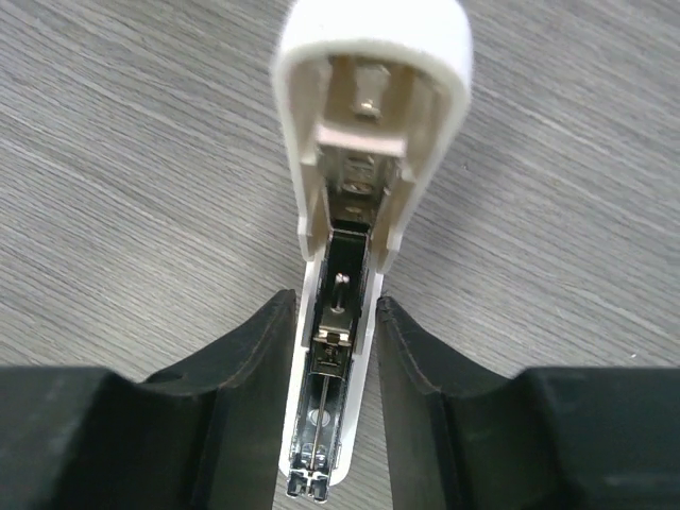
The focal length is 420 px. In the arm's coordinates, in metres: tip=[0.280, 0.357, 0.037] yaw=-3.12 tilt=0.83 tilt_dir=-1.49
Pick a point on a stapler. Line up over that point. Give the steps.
Stapler: at (367, 106)
Going straight down, the gripper lands at: (333, 304)
Error right in the picture ≈ 0.011 m
Error up in the picture ≈ 0.045 m
Picture right, in the arm's axes = (cos(yaw), sin(yaw)) = (cos(-3.12), sin(-3.12)) = (-1.000, -0.022)
Picture up, in the arm's axes = (-sin(yaw), cos(yaw)) = (0.022, -1.000)
Move = error right · picture right + error up · picture up = 0.011 · (-1.000, -0.022) + 0.045 · (0.022, -1.000) = (-0.010, -0.045) m
Target = tip + move = (0.280, 0.357) + (-0.010, -0.045) = (0.270, 0.312) m
Length of the move = √((-0.010)² + (-0.045)²) = 0.046 m
Lined up to begin with (within 0.02 m)? 0.046 ≥ 0.02, so no
